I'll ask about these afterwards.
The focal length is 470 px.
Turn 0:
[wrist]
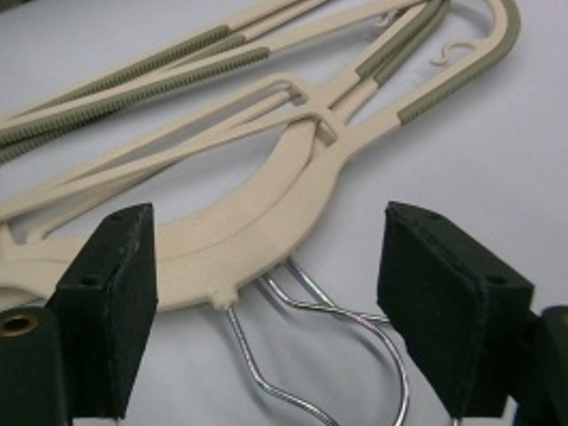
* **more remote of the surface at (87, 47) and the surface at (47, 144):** The surface at (87, 47).
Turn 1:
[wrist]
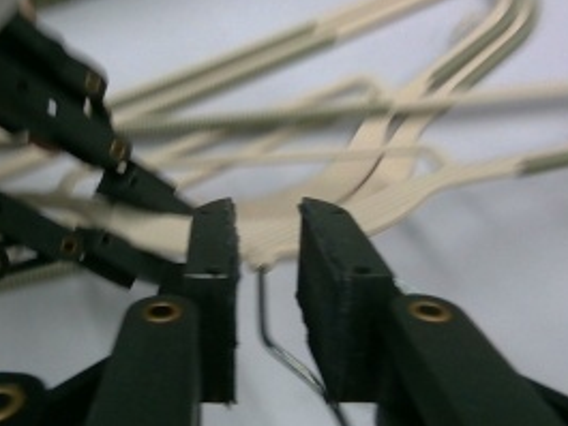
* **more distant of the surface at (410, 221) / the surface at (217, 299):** The surface at (410, 221).
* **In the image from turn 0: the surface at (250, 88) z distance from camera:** 232 mm.
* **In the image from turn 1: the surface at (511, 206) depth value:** 227 mm.
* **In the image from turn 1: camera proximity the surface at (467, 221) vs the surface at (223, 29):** The surface at (467, 221).
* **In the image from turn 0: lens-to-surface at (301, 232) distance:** 178 mm.
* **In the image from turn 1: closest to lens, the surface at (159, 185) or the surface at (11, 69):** The surface at (11, 69).
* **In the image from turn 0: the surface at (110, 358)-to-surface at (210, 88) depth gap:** 165 mm.
